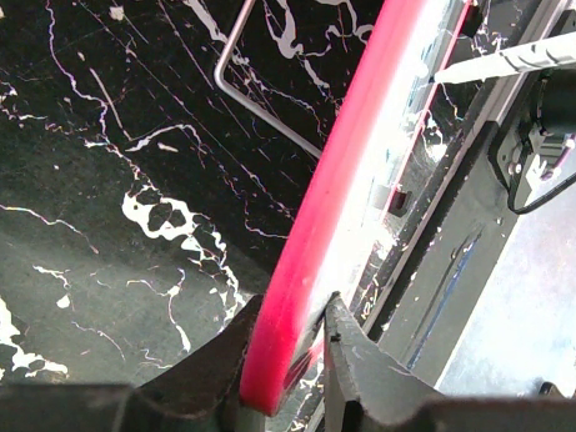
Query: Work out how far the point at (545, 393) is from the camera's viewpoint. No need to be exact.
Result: Looking through the camera, the point at (545, 393) is about 26 in away.
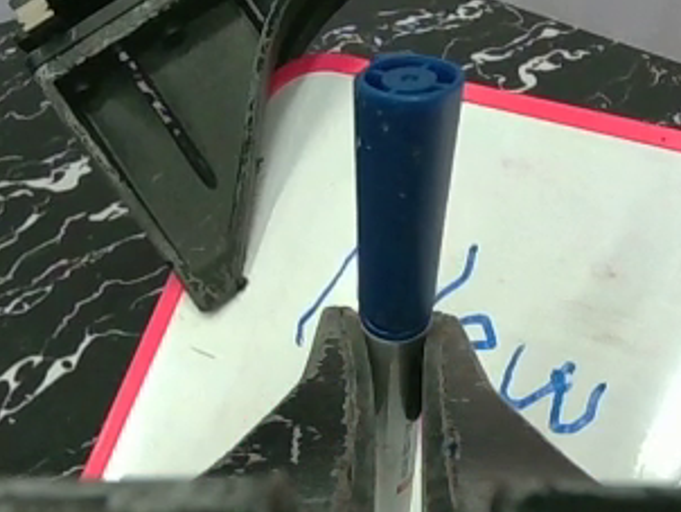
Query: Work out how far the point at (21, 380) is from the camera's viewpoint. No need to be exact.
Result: Looking through the camera, the point at (21, 380) is about 17 in away.
